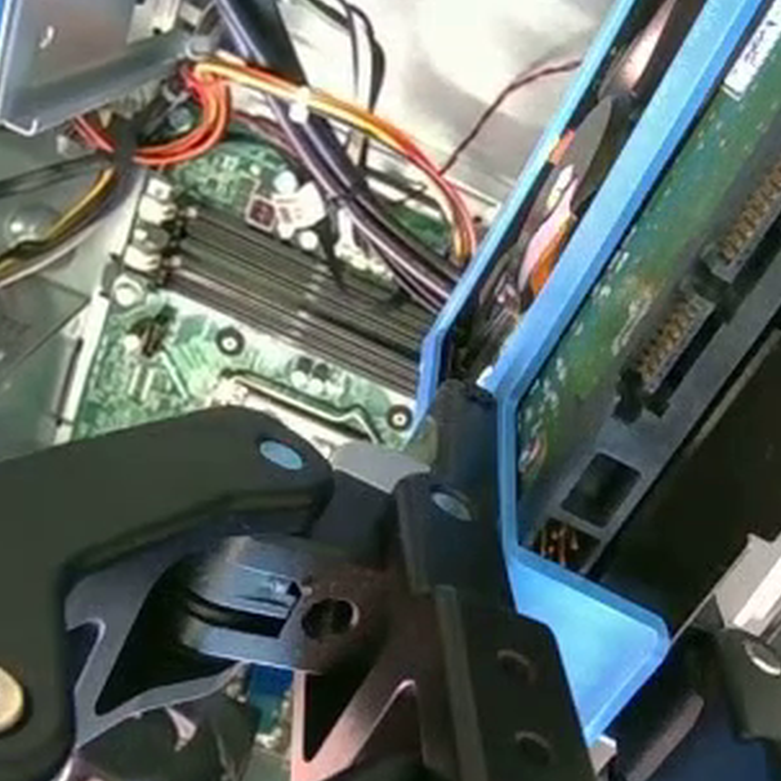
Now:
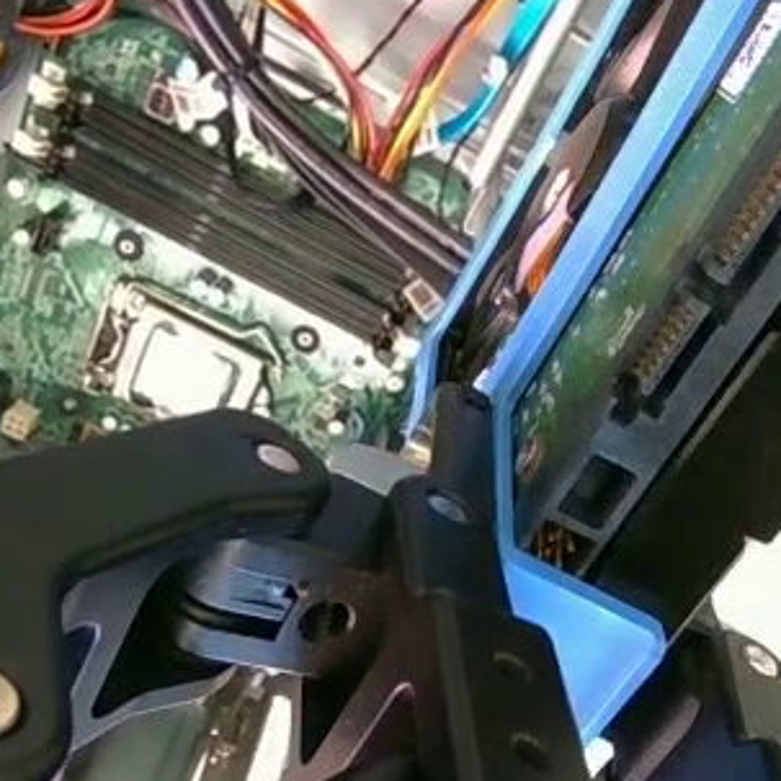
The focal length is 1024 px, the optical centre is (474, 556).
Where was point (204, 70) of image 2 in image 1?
[302, 181]
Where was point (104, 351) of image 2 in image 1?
hidden
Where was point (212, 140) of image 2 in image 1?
[311, 244]
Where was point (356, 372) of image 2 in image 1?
hidden
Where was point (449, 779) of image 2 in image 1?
on the gripper
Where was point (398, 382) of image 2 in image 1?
hidden
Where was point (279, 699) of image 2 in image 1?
hidden
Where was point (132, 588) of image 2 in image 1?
on the gripper
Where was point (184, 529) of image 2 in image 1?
on the gripper
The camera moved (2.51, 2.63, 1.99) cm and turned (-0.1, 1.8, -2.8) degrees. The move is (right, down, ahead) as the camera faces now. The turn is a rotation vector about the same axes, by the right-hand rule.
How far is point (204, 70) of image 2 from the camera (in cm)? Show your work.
Same point in image 1: (302, 181)
Lens distortion: small
With the camera's turn undone = (302, 181) rotated by (0.1, -1.8, 2.8) degrees = (287, 168)
Disparity in y = 168 − 70 = 98 px
Pixels from centre = 168 − 556 = -388 px
Depth = (focal length × move down − pixels from centre × move ahead) / disparity = (1024 × 2.63 − (-388) × 1.99) / 98 = (2693.12 − (-772.12)) / 98 = 3465.24 / 98 = 35.4 cm
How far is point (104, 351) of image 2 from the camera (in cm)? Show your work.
Same point in image 1: hidden, so can't triangulate
Depth by eye ≈ 40.9 cm
